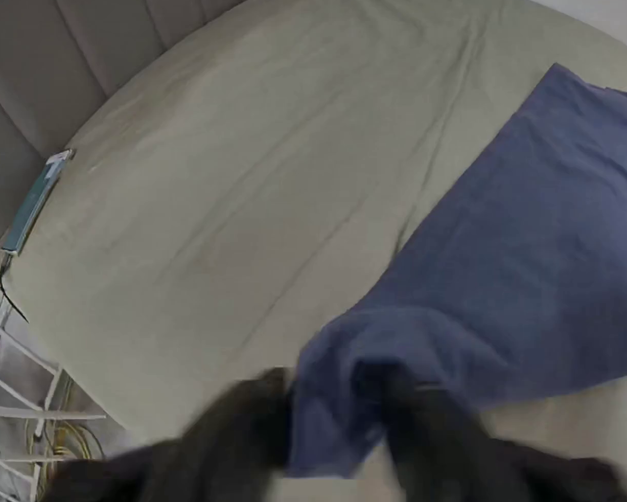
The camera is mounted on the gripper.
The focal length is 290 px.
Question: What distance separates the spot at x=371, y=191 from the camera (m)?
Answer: 0.20 metres

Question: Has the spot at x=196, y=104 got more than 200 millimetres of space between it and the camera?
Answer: yes

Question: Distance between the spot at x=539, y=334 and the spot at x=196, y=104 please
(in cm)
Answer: 39 centimetres

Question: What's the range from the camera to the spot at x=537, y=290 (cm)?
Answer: 14 centimetres

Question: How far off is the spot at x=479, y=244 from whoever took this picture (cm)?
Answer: 17 centimetres

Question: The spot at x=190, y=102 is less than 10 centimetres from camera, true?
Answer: no

